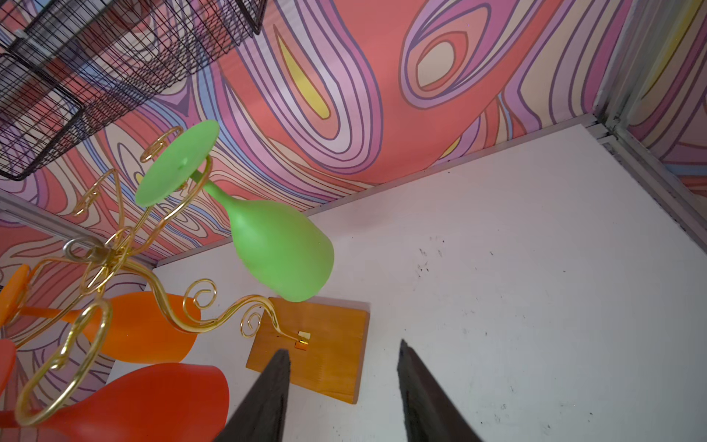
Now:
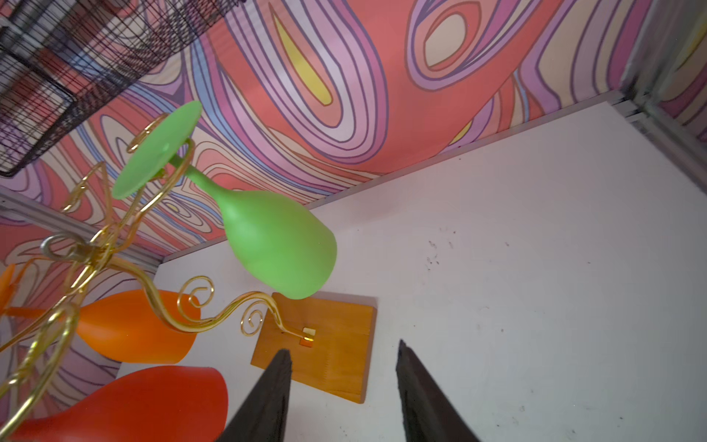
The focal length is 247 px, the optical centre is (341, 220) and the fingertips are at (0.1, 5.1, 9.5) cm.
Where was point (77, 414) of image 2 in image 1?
[90, 407]
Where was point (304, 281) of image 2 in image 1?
[304, 285]
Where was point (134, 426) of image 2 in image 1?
[143, 418]
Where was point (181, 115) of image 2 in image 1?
[199, 132]
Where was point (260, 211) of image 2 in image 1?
[266, 220]
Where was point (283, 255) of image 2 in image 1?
[286, 259]
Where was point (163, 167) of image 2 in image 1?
[186, 180]
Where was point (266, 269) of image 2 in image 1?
[270, 274]
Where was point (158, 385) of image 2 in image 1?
[164, 381]
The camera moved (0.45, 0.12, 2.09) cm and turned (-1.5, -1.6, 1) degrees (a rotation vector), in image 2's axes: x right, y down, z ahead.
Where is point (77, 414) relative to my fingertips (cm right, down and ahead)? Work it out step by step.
In image 1: (90, 407)
Lens distortion: small
Corrected for the turn = (90, 407) rotated by (1.5, 1.6, -1) degrees = (111, 396)
Disparity in x = 111 - 77 = 34 px
Pixels from centre = 111 - 341 = -230 px
Depth = (focal length * move right - pixels from centre * move ahead) / disparity = (247 * 0.45 - (-230) * 2.09) / 34 = (111.15 - (-480.7)) / 34 = 591.85 / 34 = 17.4 cm
Right of the camera ≈ -18.6 cm
Down from the camera ≈ 12.8 cm
Offset = (right, down, depth) - fingertips = (-18.6, 12.8, 17.4) - (0.1, 5.1, 9.5) = (-18.7, 7.7, 7.9) cm
Would closing now pinch that exact spot? no
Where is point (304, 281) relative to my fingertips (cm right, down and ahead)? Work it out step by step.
In image 1: (304, 285)
Lens distortion: small
Corrected for the turn = (304, 285) rotated by (1.5, 1.6, -1) degrees = (312, 278)
Disparity in x = 312 - 304 = 8 px, too small to triangulate
Depth ≈ 24.0 cm
Right of the camera ≈ -3.6 cm
Down from the camera ≈ 5.5 cm
Offset = (right, down, depth) - fingertips = (-3.6, 5.5, 24.0) - (0.1, 5.1, 9.5) = (-3.7, 0.4, 14.5) cm
Would closing now pinch that exact spot? no
